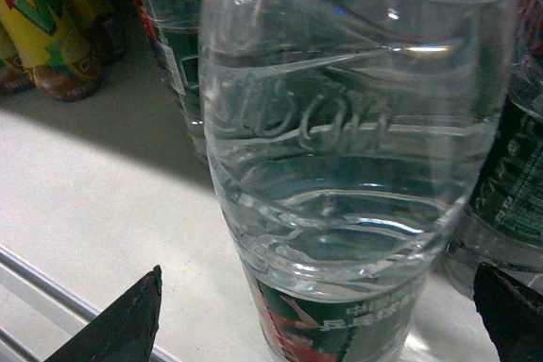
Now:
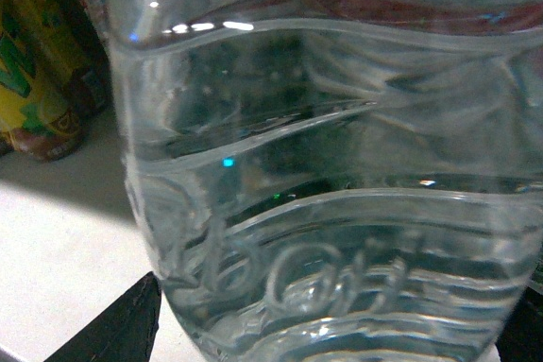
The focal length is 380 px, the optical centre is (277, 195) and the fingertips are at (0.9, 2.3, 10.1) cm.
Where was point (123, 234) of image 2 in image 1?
[135, 174]
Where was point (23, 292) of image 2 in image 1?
[43, 215]
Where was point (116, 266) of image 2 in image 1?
[130, 199]
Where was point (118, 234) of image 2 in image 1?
[131, 174]
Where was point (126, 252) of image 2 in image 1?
[139, 189]
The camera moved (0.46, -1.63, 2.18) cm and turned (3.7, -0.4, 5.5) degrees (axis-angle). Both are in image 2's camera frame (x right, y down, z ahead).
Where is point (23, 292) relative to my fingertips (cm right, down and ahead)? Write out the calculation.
Same point in image 1: (43, 215)
Lens distortion: small
With the camera's turn undone = (43, 215) rotated by (-3.7, 0.4, -5.5) degrees = (49, 262)
Shift in y = 262 - 292 = -30 px
Pixels from centre = 262 - 195 = 67 px
Depth = (focal length × move down - pixels from centre × move ahead) / shift = (380 × (-1.63) - 67 × 2.18) / (-30) = (-619.4 - 146.06) / (-30) = -765.46 / (-30) = 25.5 cm
Right of the camera ≈ -17.3 cm
Down from the camera ≈ 6.6 cm
Offset = (right, down, depth) - fingertips = (-17.3, 6.6, 25.5) - (0.9, 2.3, 10.1) = (-18.2, 4.3, 15.4) cm
Between the fingers? no
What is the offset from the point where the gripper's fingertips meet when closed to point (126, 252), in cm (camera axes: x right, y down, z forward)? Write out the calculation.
Same point in image 1: (139, 189)
Lens distortion: small
With the camera's turn undone = (139, 189) rotated by (-3.7, 0.4, -5.5) degrees = (143, 227)
Shift in y = 227 - 252 = -25 px
Pixels from centre = 227 - 195 = 32 px
Depth = (focal length × move down - pixels from centre × move ahead) / shift = (380 × (-1.63) - 32 × 2.18) / (-25) = (-619.4 - 69.76) / (-25) = -689.16 / (-25) = 27.6 cm
Right of the camera = (x - centre x) × depth / focal length = (126 - 277) × 27.6 / 380 = -11.0 cm
Down from the camera = (y - centre y) × depth / focal length = (252 - 195) × 27.6 / 380 = 4.1 cm
Offset = (right, down, depth) - fingertips = (-11.0, 4.1, 27.6) - (0.9, 2.3, 10.1) = (-11.9, 1.8, 17.5) cm
Between the fingers? no
